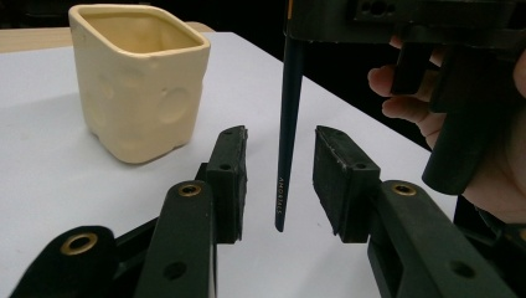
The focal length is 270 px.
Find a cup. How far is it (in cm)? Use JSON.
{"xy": [163, 76], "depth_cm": 19.4}
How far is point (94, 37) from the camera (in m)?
0.177
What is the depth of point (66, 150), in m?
0.234
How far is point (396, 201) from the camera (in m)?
0.068
